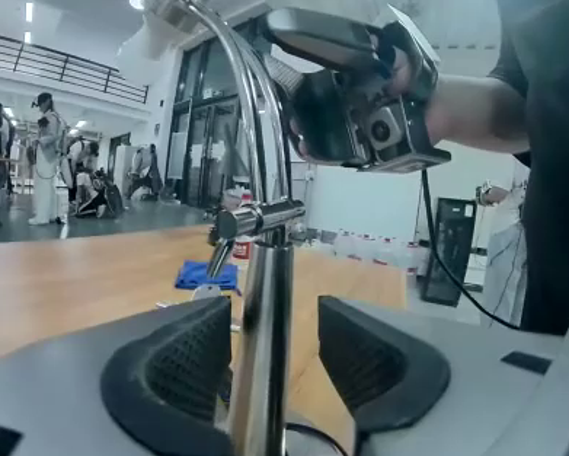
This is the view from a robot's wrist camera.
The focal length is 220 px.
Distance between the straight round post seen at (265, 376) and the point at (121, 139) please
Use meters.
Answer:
5.96
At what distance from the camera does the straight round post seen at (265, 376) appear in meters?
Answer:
0.11
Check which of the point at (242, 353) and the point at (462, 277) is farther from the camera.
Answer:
point at (462, 277)
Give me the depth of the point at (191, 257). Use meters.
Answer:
0.71
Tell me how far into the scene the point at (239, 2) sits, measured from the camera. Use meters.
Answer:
2.74
